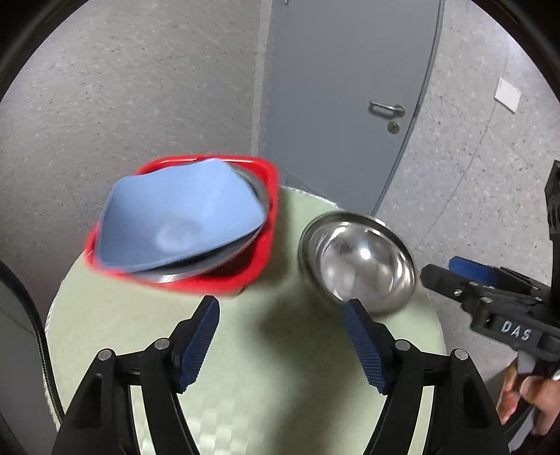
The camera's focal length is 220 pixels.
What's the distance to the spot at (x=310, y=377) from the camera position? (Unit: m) approx. 0.195 m
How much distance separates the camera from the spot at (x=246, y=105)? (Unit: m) approx. 1.011 m
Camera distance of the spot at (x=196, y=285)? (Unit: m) approx. 0.201 m
